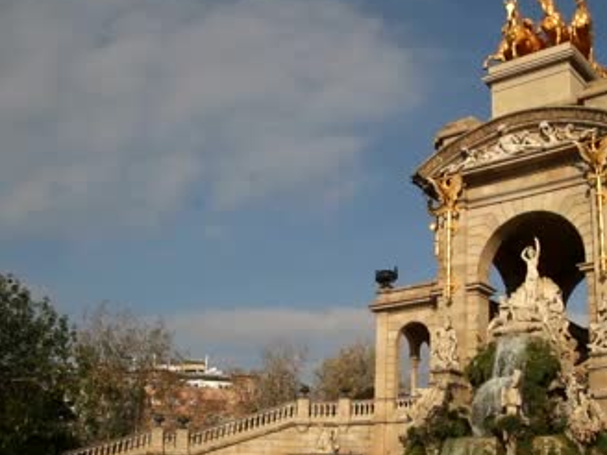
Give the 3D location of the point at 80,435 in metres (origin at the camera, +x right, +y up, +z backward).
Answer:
(-7.60, -7.13, -32.47)

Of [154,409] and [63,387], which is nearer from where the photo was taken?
[63,387]

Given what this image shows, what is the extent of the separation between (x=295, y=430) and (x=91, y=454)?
254 inches

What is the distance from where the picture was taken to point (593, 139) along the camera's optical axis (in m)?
26.8

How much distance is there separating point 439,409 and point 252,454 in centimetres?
806

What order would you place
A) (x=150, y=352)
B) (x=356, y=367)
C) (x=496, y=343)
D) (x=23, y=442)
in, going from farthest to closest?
(x=356, y=367)
(x=150, y=352)
(x=496, y=343)
(x=23, y=442)

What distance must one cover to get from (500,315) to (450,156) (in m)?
6.63

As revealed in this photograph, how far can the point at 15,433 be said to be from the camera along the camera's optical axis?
58.7 feet

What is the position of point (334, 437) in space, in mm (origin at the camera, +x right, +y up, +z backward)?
(987, -6791, -29990)

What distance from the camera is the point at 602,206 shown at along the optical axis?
26323 mm

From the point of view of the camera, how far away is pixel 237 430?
30859mm

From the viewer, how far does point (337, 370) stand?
50.9 metres

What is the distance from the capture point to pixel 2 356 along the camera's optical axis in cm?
1900

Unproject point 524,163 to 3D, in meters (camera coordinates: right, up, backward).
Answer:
(6.86, 1.99, -28.59)

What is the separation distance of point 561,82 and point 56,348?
776 inches

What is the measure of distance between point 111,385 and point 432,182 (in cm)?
1678

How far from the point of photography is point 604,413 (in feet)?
76.3

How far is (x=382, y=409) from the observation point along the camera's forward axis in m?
29.7

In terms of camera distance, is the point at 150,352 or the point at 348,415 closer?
the point at 348,415

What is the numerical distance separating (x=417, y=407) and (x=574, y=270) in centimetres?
1185

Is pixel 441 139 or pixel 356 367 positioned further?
pixel 356 367

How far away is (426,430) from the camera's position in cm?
2431

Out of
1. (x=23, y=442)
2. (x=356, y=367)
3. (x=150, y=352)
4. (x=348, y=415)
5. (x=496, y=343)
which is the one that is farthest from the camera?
(x=356, y=367)
